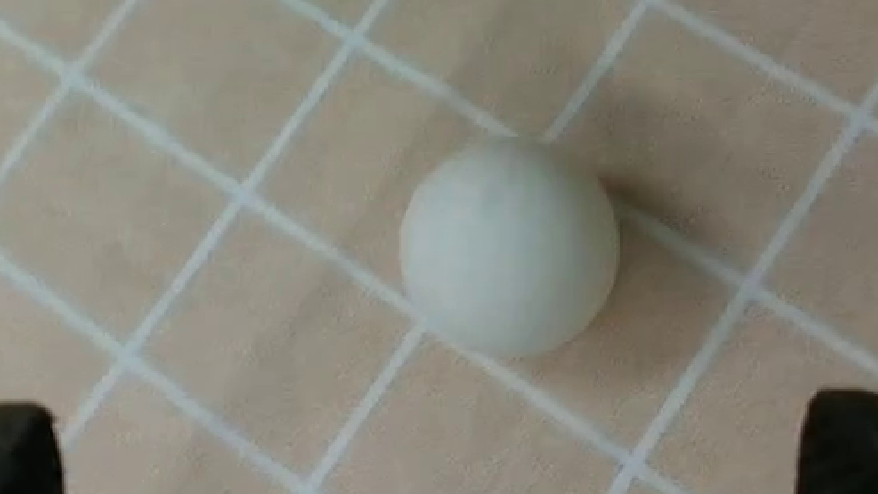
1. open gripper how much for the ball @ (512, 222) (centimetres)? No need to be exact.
4 centimetres
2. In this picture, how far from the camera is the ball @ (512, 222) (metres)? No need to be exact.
0.28 metres
